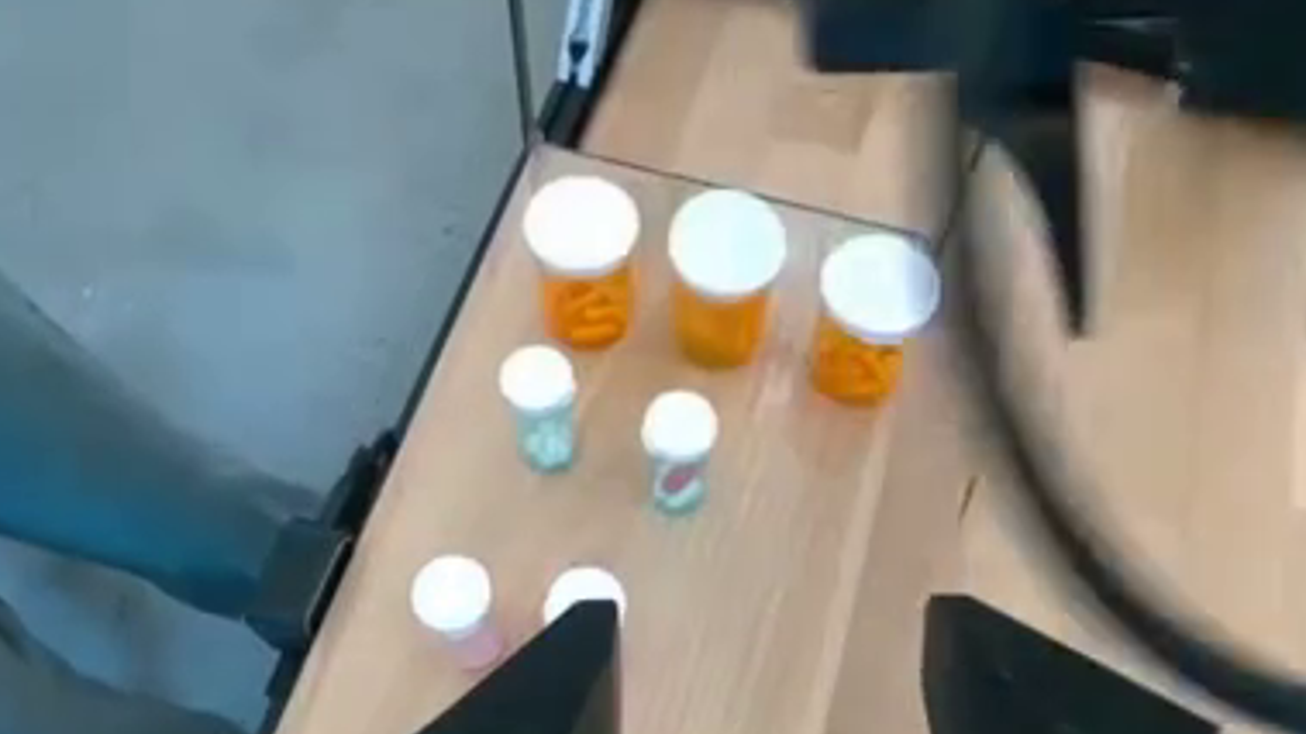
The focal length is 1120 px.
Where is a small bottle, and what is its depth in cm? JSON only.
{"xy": [532, 373], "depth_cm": 41.4}
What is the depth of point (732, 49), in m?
0.631
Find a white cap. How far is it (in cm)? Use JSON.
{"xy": [876, 277], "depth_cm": 43.0}
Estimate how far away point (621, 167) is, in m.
0.584
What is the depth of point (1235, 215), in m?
0.586
